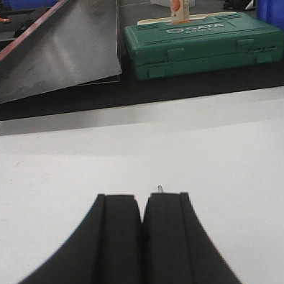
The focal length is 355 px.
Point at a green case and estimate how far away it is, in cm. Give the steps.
Pixel: (204, 43)
Edges: (128, 52), (281, 32)
Size in pixels = sqrt((281 - 128)^2 + (52 - 32)^2) = 154 px
Physical size: about 34.1 cm
Distance = focal length * physical size / size in pixels = 355 * 34.1 / 154 = 78.6 cm
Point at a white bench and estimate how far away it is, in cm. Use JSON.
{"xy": [280, 158], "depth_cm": 52.8}
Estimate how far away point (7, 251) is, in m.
0.410
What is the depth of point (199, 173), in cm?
51.3
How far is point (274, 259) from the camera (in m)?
0.361
